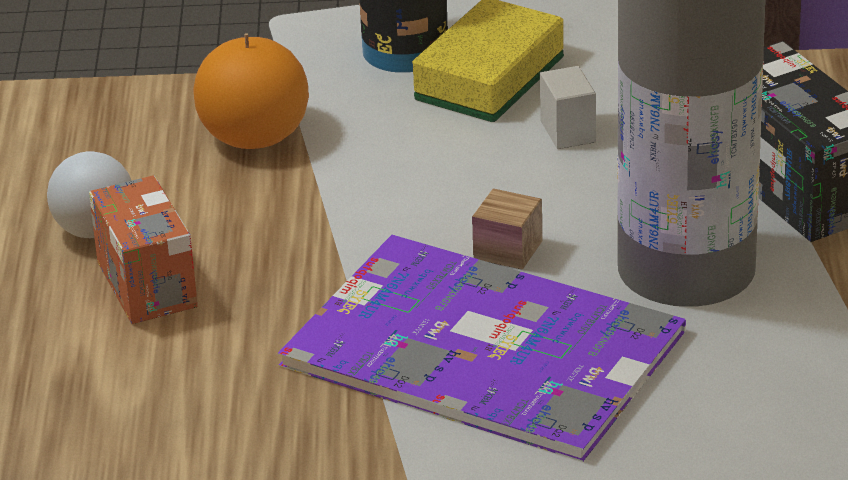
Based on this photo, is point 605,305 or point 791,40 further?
point 791,40

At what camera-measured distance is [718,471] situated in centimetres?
167.6

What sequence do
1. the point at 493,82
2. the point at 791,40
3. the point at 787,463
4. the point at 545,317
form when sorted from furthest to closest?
the point at 791,40 → the point at 493,82 → the point at 545,317 → the point at 787,463

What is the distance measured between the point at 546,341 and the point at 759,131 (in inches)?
7.23

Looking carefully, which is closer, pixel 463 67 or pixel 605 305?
pixel 605 305

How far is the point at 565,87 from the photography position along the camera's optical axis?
195.1 cm

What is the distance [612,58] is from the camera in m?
2.06

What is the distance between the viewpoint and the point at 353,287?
5.980 feet

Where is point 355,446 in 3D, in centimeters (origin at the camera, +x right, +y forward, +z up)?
(-4.1, 170.9, -12.2)

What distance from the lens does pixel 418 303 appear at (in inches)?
71.11

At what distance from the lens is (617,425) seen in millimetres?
1715

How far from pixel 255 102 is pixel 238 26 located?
1.94m

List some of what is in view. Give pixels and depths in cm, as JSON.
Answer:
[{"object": "ball", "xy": [77, 188], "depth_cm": 186.1}, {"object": "cube", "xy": [507, 228], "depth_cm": 183.5}]

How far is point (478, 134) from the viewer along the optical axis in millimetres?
1982

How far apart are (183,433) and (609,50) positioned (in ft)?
1.66

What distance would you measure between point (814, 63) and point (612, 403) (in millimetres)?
428

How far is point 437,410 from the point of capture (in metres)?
1.73

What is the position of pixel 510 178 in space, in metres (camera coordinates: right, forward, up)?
(0.058, 1.936, 0.041)
